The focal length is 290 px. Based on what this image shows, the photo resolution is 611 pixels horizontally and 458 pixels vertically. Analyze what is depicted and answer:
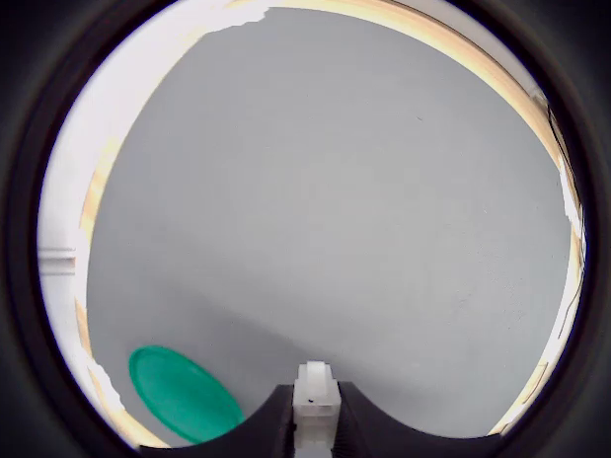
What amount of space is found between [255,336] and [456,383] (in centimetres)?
11.7

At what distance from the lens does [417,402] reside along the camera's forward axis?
0.357ft

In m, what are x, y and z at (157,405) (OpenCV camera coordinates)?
(-0.103, 0.118, 0.111)

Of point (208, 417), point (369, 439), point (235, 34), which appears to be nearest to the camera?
point (369, 439)

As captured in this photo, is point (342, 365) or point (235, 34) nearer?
point (342, 365)

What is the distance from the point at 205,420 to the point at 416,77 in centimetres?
24.1

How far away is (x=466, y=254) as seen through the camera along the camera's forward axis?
0.115 metres

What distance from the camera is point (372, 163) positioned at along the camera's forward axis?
0.121m

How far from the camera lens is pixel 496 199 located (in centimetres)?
11.6

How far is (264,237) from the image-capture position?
0.121 meters

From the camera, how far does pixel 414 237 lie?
11.7 cm

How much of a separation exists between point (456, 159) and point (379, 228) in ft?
0.193

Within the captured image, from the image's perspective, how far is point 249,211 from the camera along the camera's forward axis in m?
0.122

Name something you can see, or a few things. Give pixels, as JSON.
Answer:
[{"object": "white terminal", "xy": [315, 401]}]

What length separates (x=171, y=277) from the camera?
0.121m

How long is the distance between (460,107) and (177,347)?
0.696ft

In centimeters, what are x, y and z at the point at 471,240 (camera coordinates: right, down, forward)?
(8.2, 0.5, 11.5)

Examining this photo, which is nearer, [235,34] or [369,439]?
[369,439]
